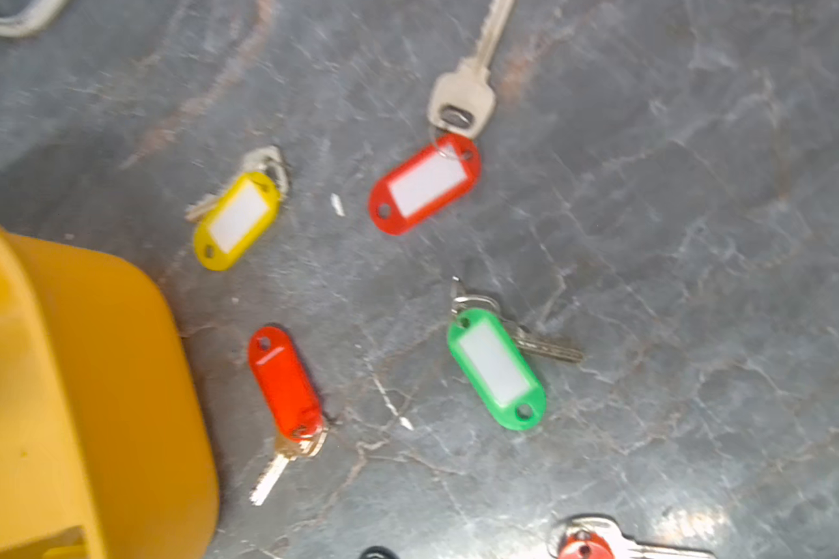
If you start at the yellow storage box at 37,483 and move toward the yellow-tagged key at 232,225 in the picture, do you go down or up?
up

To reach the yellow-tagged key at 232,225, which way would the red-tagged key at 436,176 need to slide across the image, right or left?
left

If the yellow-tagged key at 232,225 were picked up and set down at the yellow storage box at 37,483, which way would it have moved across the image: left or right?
left

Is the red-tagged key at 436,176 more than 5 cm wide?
nope

